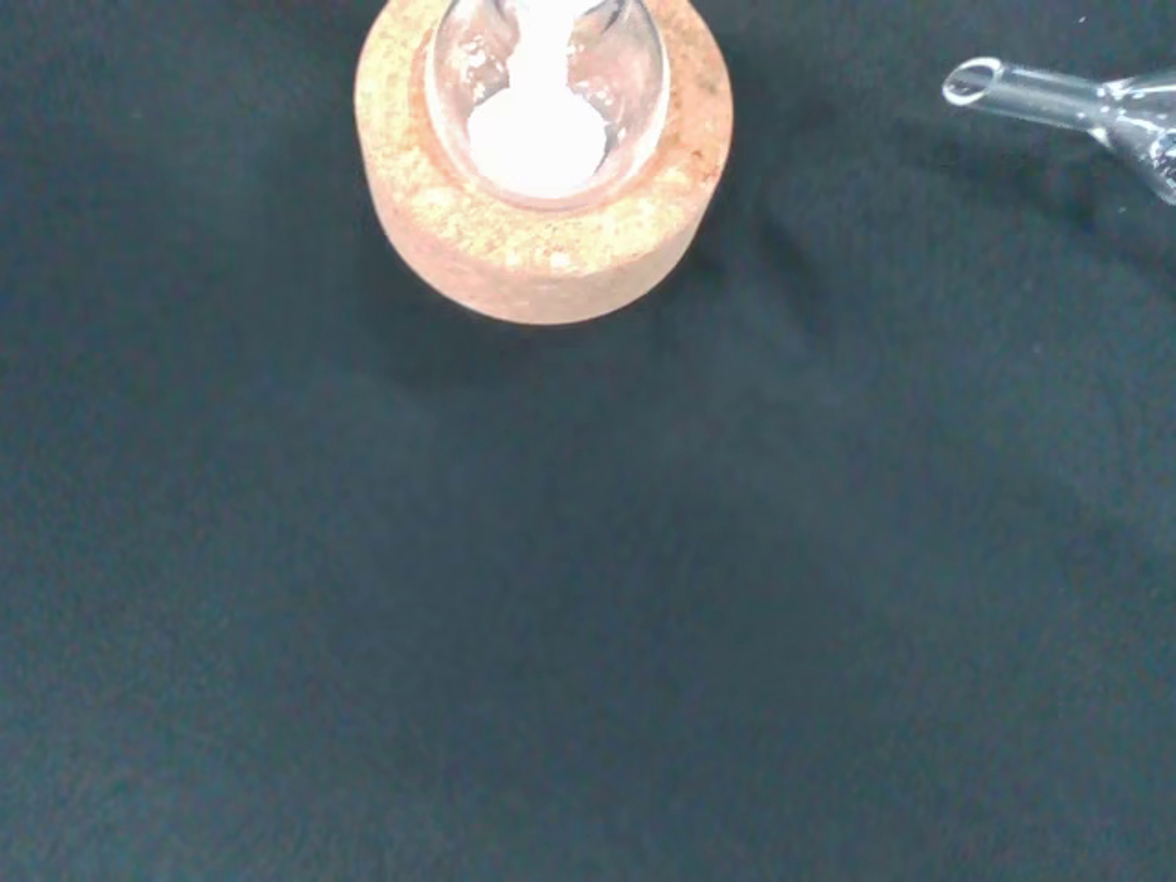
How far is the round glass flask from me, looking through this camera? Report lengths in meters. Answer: 0.224
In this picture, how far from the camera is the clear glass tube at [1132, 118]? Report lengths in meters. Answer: 0.268
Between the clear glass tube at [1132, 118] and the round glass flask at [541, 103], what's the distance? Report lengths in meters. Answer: 0.145
